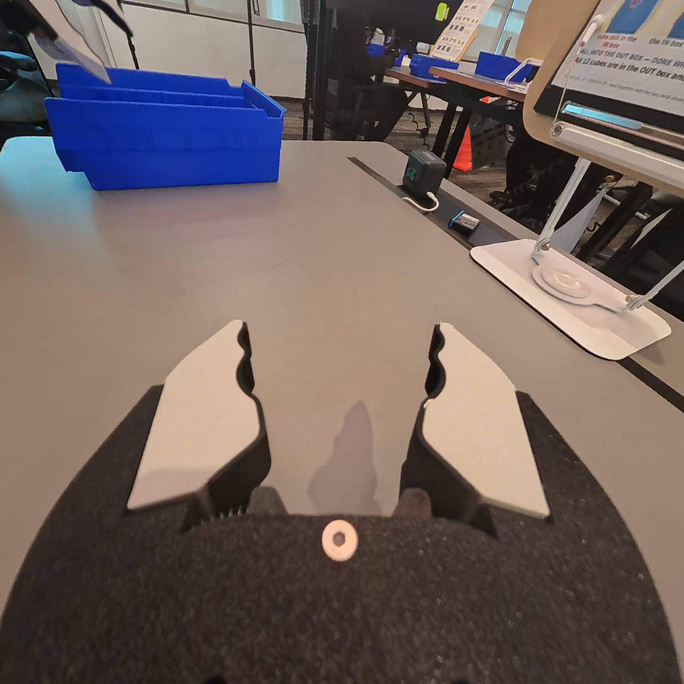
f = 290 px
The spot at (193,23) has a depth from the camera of 3419 millimetres.
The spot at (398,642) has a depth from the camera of 39 millimetres.
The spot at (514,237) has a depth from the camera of 487 millimetres.
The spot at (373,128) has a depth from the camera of 2337 millimetres.
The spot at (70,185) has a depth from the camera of 396 millimetres.
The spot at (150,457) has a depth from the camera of 66 millimetres.
